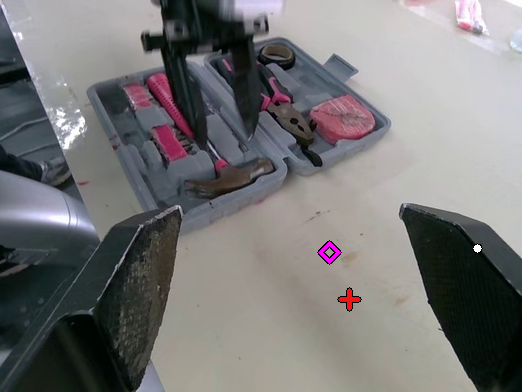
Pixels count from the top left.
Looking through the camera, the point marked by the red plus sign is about 0.221 m away.
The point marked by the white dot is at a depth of 0.067 m.
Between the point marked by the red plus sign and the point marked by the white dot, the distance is 0.166 m.
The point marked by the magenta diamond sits 0.243 m from the camera.
